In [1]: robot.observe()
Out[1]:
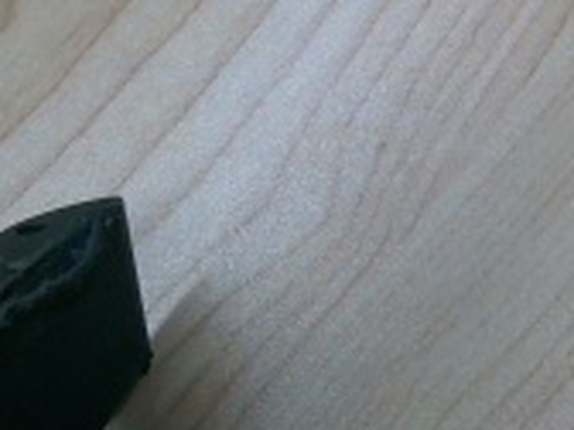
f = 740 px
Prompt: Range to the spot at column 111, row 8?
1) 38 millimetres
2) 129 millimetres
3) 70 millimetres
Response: 2) 129 millimetres

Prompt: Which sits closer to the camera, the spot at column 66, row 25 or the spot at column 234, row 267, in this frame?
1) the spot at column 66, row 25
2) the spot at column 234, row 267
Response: 2) the spot at column 234, row 267

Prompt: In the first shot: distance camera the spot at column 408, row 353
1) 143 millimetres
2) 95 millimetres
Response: 2) 95 millimetres

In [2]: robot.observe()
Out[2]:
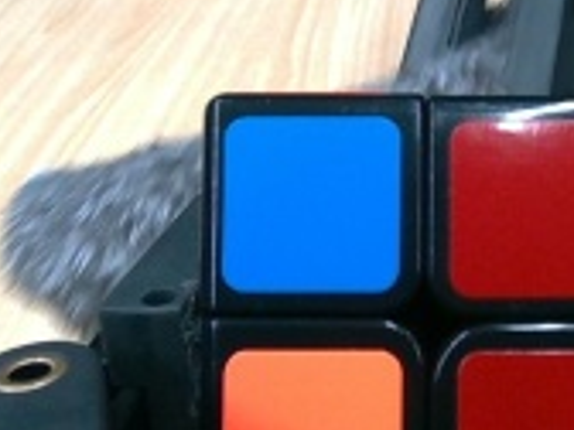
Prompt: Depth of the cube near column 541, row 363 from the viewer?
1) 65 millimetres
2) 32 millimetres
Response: 1) 65 millimetres

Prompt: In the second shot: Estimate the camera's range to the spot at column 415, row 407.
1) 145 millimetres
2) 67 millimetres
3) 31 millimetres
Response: 2) 67 millimetres

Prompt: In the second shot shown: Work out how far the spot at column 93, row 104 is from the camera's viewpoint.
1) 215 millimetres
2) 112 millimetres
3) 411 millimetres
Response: 3) 411 millimetres

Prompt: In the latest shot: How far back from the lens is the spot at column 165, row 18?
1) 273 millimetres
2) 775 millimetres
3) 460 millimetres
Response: 3) 460 millimetres

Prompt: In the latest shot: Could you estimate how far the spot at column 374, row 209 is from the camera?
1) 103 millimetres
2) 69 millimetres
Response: 2) 69 millimetres

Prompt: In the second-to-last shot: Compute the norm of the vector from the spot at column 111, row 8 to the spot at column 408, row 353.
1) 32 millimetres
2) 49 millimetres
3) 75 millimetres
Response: 3) 75 millimetres

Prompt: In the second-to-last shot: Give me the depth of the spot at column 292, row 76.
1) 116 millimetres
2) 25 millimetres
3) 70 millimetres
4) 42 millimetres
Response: 1) 116 millimetres

